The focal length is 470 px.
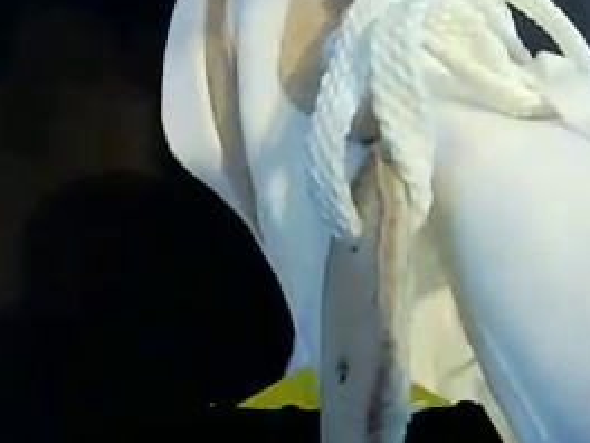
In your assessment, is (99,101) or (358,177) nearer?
(358,177)

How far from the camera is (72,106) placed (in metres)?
0.17

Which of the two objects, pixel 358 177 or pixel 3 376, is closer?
pixel 358 177

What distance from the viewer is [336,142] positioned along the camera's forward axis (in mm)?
89

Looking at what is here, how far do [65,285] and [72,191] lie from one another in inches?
1.36

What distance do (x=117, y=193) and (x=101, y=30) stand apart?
6.8cm

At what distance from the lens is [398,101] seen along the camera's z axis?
0.279ft

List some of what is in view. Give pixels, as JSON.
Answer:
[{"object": "white shoe", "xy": [530, 233]}]

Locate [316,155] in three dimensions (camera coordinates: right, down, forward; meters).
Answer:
(0.004, -0.013, 0.090)

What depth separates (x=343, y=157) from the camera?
0.09 metres

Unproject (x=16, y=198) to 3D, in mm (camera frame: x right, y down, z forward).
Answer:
(-107, -6, 158)

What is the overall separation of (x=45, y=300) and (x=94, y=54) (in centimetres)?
9.7

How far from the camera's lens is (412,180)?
0.09m

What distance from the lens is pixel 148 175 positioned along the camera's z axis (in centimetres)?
17.1

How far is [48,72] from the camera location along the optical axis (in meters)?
0.17

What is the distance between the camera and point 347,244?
0.09 meters

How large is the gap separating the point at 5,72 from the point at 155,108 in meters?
0.07
